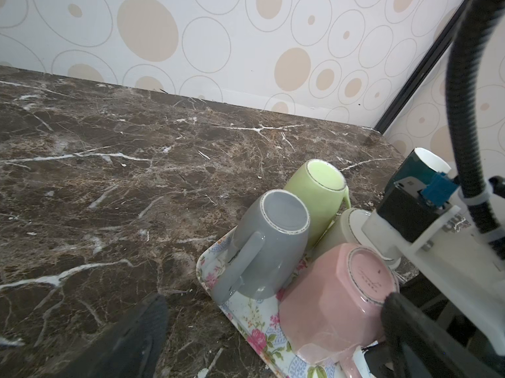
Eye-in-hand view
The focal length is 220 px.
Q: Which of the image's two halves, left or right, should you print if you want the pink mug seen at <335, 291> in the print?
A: right
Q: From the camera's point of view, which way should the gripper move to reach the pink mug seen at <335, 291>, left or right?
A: right
